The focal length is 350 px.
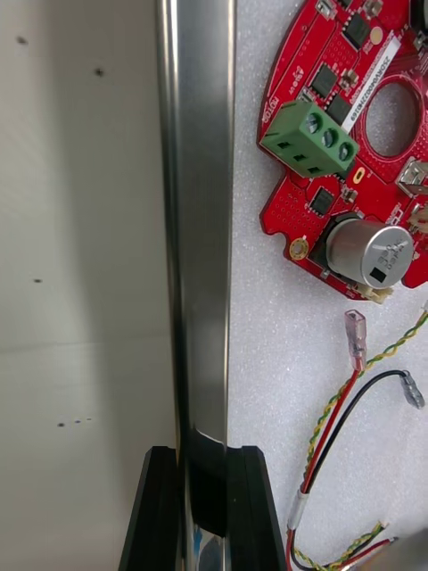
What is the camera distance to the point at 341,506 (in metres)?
0.256

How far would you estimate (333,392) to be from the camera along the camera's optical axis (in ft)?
0.677

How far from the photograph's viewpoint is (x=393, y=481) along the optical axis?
0.266 m

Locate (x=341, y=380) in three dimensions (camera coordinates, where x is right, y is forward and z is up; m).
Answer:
(0.079, 0.205, -0.056)

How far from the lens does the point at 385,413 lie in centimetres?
23.0

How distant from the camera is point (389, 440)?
0.798 ft

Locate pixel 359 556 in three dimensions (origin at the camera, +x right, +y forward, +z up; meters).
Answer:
(0.130, 0.294, -0.229)

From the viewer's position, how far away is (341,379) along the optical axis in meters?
0.204

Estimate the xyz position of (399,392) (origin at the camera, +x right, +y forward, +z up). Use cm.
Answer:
(12.5, 22.6, -6.9)

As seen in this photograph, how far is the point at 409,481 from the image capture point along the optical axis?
0.897 ft

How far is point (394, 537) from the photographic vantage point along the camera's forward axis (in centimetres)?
30.4

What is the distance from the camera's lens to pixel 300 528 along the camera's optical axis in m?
0.249
